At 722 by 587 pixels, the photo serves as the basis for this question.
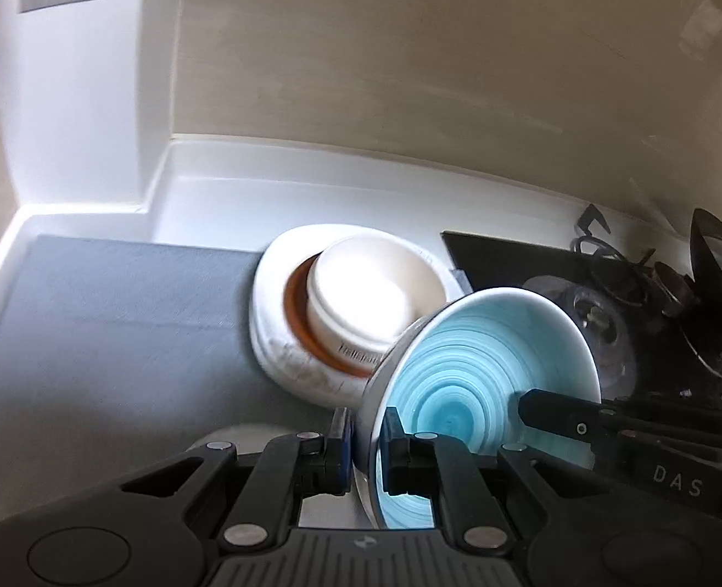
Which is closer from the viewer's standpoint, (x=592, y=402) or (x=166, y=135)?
(x=592, y=402)

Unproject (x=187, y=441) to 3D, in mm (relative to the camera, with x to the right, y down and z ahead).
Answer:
(-131, 110, 273)

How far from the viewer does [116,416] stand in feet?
0.867

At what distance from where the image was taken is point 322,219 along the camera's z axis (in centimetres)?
49.1

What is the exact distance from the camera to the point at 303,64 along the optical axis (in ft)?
1.369

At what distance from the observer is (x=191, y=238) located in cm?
41.5

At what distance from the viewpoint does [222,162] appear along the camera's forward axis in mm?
480

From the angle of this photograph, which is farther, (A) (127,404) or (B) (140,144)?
(B) (140,144)

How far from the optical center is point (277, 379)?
30.2 cm

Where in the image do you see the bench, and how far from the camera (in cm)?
(227,182), 49.3 cm

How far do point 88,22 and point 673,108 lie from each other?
823mm

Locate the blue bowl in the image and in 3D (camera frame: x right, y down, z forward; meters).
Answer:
(468,368), at (0.048, 0.034, 0.177)

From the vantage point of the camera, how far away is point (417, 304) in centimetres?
36.5

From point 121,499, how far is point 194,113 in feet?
1.578

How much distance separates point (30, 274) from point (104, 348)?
0.123m

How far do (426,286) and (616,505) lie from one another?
311 millimetres

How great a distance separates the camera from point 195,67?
388 millimetres

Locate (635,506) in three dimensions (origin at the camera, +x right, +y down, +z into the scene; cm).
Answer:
(5.2, 4.0, 5.7)

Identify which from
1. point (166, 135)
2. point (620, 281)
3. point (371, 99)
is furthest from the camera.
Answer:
point (620, 281)

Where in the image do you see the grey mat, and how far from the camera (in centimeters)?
(106, 324), 30.8 centimeters
